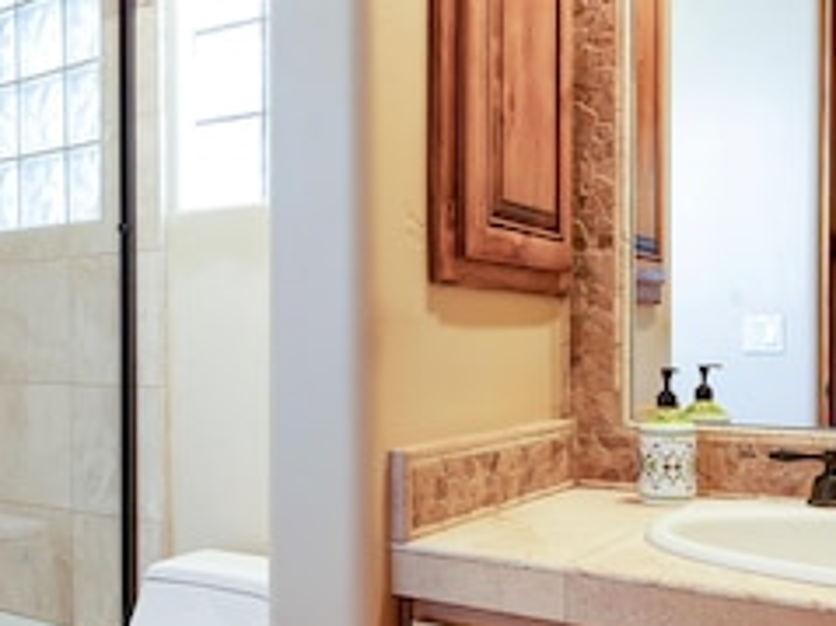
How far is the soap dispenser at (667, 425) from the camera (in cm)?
133.9
